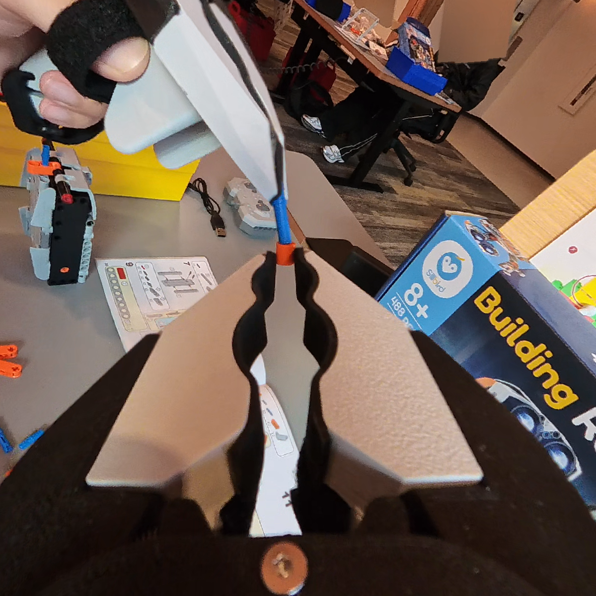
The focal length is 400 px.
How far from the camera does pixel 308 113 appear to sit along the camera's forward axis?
120.80 inches

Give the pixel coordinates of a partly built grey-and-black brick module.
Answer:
(62, 225)

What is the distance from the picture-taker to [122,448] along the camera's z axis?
6.9 cm

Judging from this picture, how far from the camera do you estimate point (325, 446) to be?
0.071 metres

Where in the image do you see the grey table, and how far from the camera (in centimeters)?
(134,225), 47.3 centimeters

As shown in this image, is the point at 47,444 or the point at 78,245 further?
the point at 78,245

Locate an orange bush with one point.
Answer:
[285,255]

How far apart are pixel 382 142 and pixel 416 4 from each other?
144.5 centimetres

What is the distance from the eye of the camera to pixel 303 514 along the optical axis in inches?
13.14

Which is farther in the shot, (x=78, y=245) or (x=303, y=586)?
(x=78, y=245)

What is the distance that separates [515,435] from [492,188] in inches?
198.92

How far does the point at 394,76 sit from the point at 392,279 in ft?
6.798

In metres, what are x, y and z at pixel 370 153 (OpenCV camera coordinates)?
(0.454, -0.916, 2.503)

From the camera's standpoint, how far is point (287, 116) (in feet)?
9.936

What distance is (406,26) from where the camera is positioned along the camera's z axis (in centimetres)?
210.3

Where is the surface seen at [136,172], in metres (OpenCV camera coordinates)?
(-0.194, -0.152, 0.473)

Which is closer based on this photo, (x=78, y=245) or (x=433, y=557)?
(x=433, y=557)

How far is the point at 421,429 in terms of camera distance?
73 millimetres

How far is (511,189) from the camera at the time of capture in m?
4.857

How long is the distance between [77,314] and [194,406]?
34.0cm

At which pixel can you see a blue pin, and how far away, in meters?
(281, 220), 0.148 meters
